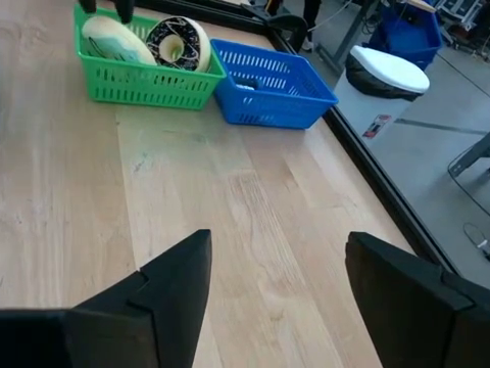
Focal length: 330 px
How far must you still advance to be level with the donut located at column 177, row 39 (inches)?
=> around 12.4 inches
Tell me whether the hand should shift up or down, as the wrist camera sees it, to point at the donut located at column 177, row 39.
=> up
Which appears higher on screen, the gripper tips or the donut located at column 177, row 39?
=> the donut located at column 177, row 39
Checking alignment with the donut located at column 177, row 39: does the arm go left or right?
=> left
